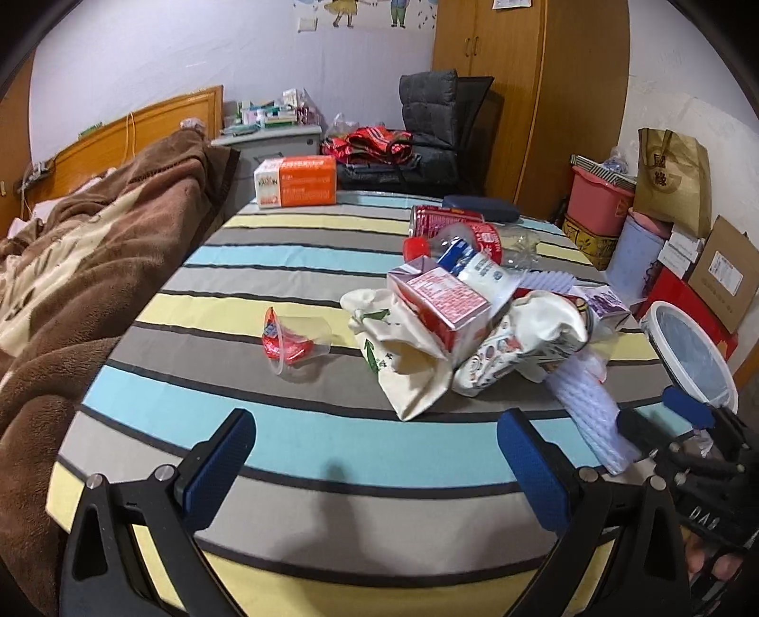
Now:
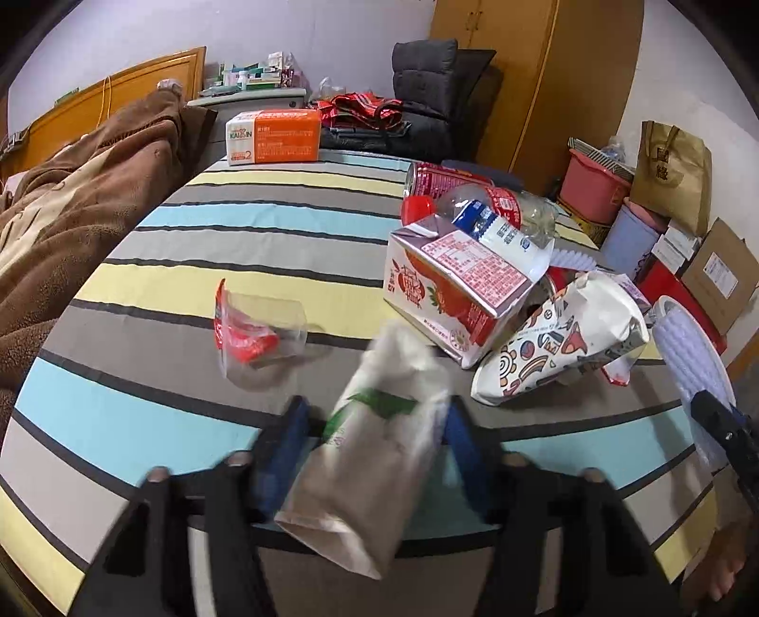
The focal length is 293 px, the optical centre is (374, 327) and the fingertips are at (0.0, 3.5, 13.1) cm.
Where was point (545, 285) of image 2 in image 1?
[512, 304]
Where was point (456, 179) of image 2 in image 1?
[449, 217]
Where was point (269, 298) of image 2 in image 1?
[303, 317]
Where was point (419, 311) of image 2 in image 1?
[412, 327]
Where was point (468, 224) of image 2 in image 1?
[451, 260]
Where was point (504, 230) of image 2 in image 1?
[481, 265]
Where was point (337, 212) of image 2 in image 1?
[353, 251]
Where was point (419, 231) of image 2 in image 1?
[408, 270]
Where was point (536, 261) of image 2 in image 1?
[507, 286]
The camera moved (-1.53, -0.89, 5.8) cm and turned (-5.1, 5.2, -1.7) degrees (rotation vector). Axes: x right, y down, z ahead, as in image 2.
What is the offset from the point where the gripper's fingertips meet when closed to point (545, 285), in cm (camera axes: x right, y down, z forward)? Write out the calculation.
Match in image 1: (512, 304)
Lens distortion: too large to triangulate
Depth by eye ≈ 15.0 cm
Right of the camera ≈ 10.1 cm
Down from the camera ≈ -2.5 cm
Offset = (right, down, depth) - fingertips = (10.1, -2.5, 15.0) - (0.0, 3.5, 13.1) = (10.1, -6.0, 1.9) cm
Between the fingers? no
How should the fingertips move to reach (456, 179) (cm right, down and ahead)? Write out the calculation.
Match in image 1: (449, 217)
Lens distortion: too large to triangulate
Depth by eye ≈ 24.6 cm
Right of the camera ≈ 7.8 cm
Down from the camera ≈ -14.1 cm
Offset = (right, down, depth) - fingertips = (7.8, -14.1, 24.6) - (0.0, 3.5, 13.1) = (7.8, -17.6, 11.5) cm
Between the fingers? no
